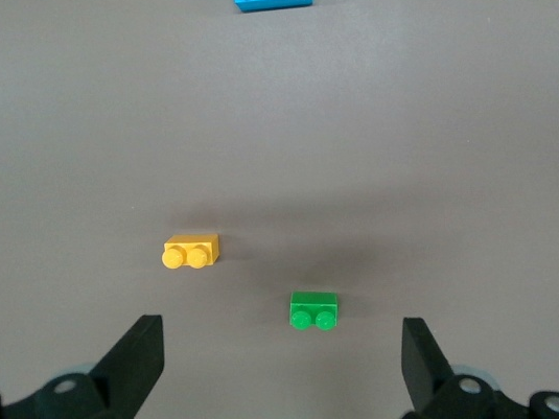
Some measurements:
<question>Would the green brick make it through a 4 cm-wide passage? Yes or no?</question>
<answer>No.</answer>
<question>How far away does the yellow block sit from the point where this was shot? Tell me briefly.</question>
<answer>I'd say 51.4 cm.</answer>
